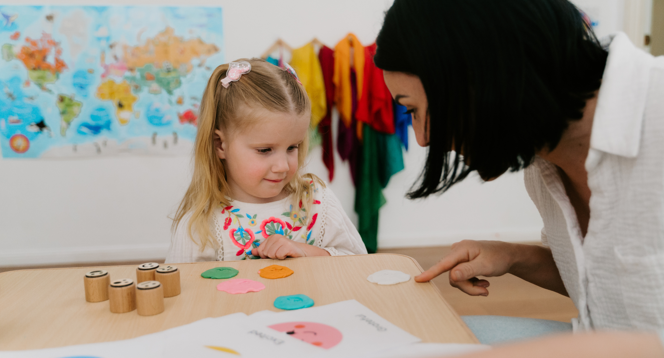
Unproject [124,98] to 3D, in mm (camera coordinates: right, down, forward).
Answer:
(-1180, -457, 2790)

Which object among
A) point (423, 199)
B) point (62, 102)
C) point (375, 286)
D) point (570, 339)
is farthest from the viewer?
point (62, 102)

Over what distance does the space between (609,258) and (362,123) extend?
2233mm

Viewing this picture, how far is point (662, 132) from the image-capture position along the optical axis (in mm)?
593

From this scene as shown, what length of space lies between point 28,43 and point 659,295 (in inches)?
122

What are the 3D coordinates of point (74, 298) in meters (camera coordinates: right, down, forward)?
(-0.40, 0.18, 0.76)

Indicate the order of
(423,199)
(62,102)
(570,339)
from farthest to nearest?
(62,102) → (423,199) → (570,339)

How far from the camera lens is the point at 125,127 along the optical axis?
281cm

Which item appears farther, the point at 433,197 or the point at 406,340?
the point at 433,197

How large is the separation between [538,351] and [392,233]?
9.08ft

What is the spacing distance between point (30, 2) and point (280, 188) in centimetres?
228

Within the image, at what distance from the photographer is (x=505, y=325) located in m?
0.92

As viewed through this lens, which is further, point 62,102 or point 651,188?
point 62,102

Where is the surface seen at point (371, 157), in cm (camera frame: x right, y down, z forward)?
(24, -13, 288)

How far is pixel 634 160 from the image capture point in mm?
629

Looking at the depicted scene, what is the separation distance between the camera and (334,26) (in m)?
2.86

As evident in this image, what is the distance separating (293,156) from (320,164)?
1614 millimetres

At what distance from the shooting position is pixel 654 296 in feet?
2.04

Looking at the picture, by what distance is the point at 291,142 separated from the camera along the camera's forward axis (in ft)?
4.25

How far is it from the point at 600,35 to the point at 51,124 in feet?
11.0

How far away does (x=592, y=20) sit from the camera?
304 cm

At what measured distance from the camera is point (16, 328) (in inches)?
25.4
